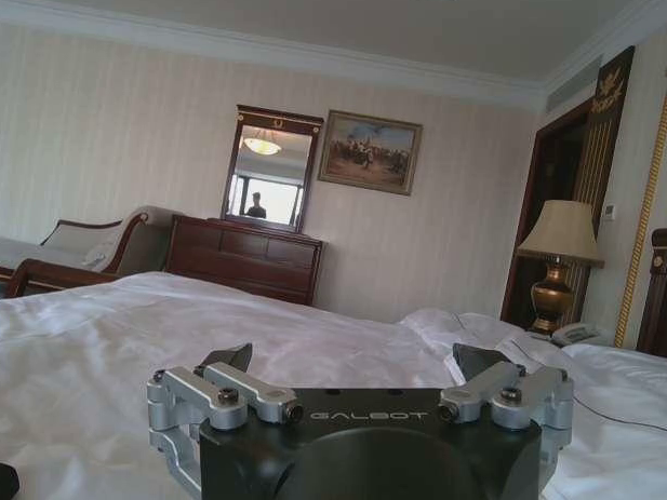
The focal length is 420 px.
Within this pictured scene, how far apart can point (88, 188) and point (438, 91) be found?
3126mm

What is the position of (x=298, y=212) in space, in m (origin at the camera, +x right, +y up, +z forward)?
(-0.290, 0.316, 3.557)

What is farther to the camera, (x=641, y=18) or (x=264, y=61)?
(x=264, y=61)

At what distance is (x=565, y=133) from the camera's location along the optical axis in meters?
3.162

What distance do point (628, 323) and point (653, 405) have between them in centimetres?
154.7

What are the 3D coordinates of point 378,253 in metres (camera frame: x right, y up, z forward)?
(0.382, -0.028, 3.574)

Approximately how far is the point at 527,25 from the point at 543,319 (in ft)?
6.175

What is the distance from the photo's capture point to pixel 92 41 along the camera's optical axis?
367.0 centimetres

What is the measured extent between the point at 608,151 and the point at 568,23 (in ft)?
2.944

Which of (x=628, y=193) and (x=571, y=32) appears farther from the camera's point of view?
(x=571, y=32)

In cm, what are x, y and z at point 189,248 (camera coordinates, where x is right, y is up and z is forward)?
(-107.3, 0.7, 315.8)

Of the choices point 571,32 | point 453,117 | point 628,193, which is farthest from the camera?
point 453,117

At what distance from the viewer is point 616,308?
2052 mm

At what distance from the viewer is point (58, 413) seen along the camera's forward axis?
0.513m

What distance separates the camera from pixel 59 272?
1701 mm

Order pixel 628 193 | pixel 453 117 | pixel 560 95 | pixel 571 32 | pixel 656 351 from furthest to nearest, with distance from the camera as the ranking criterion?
1. pixel 453 117
2. pixel 560 95
3. pixel 571 32
4. pixel 628 193
5. pixel 656 351

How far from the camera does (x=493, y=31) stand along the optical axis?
2857mm

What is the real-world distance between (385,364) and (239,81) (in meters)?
3.300

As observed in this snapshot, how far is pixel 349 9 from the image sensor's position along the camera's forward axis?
9.539 feet

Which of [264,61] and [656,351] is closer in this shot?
[656,351]

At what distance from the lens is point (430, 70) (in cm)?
353.9

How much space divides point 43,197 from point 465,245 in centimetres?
367.7

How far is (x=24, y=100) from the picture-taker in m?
3.695
